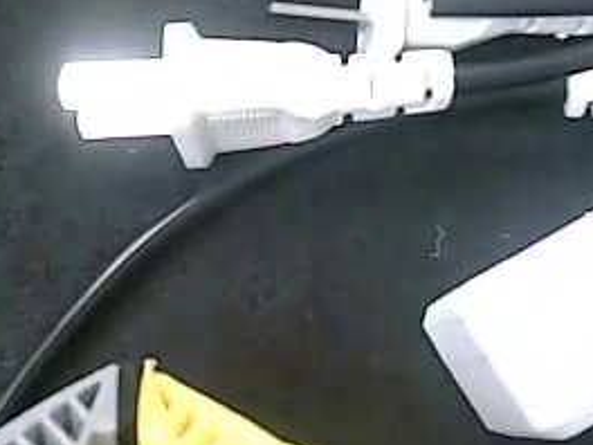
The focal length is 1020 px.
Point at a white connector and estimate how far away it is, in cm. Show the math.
Location: (212, 95)
Edges: (58, 80), (384, 117)
Size in pixels = √((384 − 58)² + (117 − 80)²) = 328 px
Real size ≈ 4.5 cm
Depth = focal length × real size / size in pixels = 1020 × 4.5 / 328 = 14.0 cm
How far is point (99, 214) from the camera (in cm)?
15.1
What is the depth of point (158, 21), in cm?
15.6
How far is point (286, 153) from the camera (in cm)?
15.1
